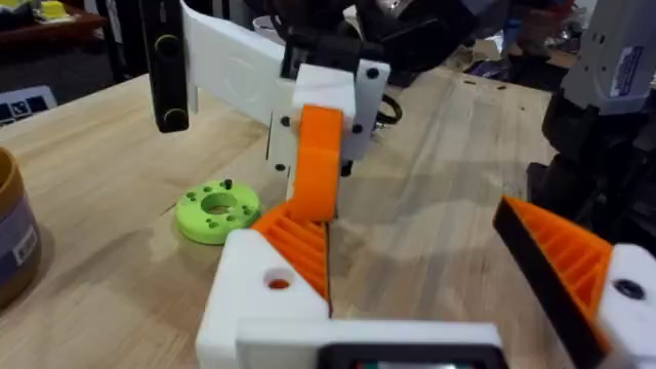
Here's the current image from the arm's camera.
If I'm looking through this camera, how far away is the white holder at (x=256, y=306)?
A: 0.233 m
B: 0.033 m
C: 0.121 m
D: 0.063 m
C

If I'm looking through this camera, how far away is pixel (x=325, y=87)?
A: 0.119 m
B: 0.198 m
C: 0.329 m
D: 0.548 m
B

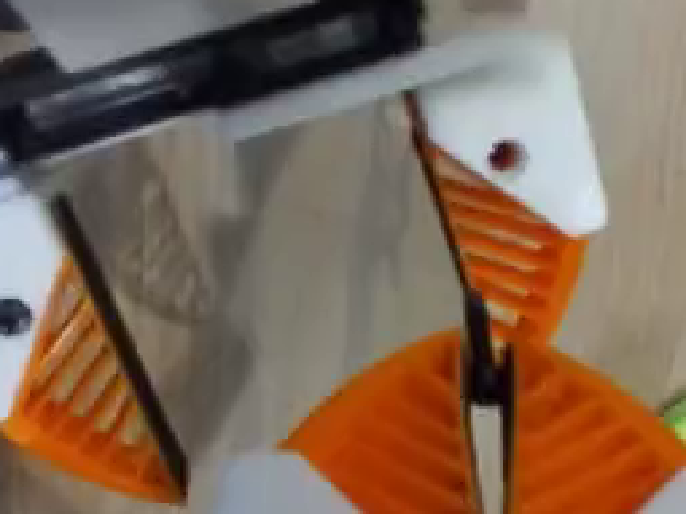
If I'm looking through this camera, how far away is pixel (x=660, y=386)?
A: 0.974 m
B: 0.462 m
C: 2.055 m
B

If I'm looking through this camera, how far away is pixel (x=391, y=165)?
A: 0.428 m
B: 0.089 m
C: 0.041 m
D: 0.195 m
A

